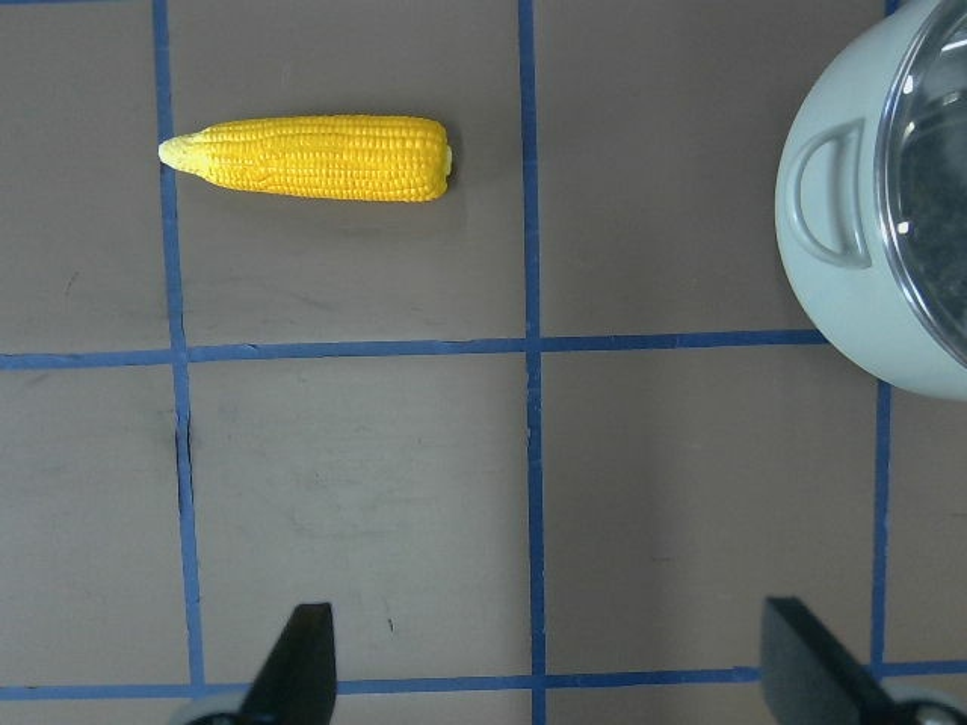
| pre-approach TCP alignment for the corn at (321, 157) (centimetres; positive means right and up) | [-11.3, +15.4] |
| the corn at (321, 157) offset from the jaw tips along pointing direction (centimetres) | 27.7 |
